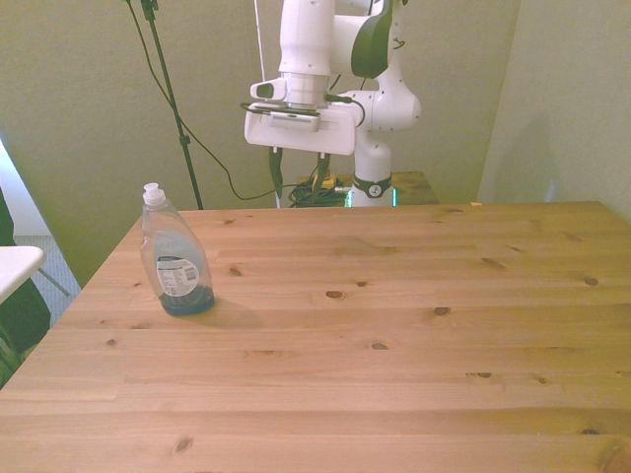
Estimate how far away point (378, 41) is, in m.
0.64
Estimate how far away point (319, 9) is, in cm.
57.4
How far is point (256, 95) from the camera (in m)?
0.64
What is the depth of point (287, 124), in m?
0.67
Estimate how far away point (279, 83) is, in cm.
62.5
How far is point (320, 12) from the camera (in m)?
0.58
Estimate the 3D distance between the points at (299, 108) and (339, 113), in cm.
6.8
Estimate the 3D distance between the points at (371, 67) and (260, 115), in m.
0.21
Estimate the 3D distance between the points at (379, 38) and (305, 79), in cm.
14.5
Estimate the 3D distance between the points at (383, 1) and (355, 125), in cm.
24.1
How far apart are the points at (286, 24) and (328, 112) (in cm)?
14.6
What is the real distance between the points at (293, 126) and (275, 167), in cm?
8.3
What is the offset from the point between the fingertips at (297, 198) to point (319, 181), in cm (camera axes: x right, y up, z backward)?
4.3, 2.7, 3.3
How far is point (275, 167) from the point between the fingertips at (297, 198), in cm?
7.3
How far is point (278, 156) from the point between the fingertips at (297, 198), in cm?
8.8
